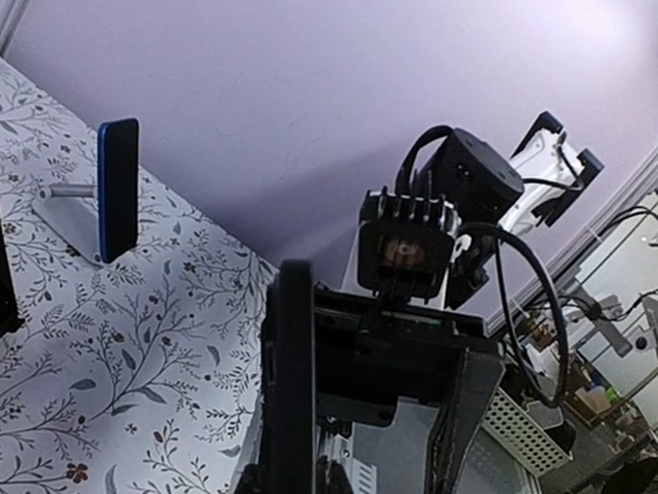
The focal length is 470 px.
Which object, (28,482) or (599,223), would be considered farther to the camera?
(599,223)

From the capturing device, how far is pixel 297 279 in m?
0.103

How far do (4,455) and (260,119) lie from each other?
1.878ft

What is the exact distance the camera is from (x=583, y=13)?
58.7 cm

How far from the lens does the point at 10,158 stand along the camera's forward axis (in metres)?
0.473

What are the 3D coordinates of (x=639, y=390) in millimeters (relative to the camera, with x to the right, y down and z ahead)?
(3177, 1436, 3888)

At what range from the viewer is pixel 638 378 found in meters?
3.868

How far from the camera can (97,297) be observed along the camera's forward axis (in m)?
0.430

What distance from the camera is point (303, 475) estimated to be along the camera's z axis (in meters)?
0.072

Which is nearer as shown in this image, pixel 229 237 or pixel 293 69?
pixel 293 69

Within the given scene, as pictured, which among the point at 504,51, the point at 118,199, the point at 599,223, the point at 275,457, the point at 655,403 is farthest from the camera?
the point at 655,403

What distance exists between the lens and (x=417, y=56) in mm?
640

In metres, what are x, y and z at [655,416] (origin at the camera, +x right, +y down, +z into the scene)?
(3.208, 1.623, 3.587)

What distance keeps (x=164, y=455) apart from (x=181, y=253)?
29.6cm

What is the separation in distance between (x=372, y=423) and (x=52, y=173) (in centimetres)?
50.1

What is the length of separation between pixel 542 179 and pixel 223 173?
1.611ft

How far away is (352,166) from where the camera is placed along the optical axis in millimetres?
710

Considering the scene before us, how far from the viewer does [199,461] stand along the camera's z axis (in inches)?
14.58

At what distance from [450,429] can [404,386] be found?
0.053m

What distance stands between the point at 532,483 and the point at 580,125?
655 millimetres

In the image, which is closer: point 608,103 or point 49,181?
point 49,181

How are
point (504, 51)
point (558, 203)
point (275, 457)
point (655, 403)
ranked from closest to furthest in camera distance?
1. point (275, 457)
2. point (558, 203)
3. point (504, 51)
4. point (655, 403)

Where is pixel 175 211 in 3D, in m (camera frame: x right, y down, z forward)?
(-0.224, -0.052, 0.657)
